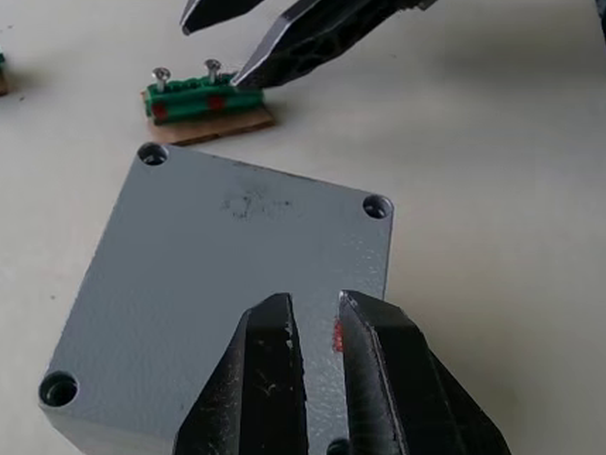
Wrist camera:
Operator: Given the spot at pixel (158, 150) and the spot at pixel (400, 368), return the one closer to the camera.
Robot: The spot at pixel (400, 368).
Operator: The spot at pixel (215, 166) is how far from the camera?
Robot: About 15.4 cm.
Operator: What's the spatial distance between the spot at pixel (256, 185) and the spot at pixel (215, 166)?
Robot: About 1.3 cm.
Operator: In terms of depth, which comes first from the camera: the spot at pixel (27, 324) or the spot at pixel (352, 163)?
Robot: The spot at pixel (27, 324).
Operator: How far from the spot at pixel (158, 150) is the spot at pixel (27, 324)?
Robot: About 7.5 cm.
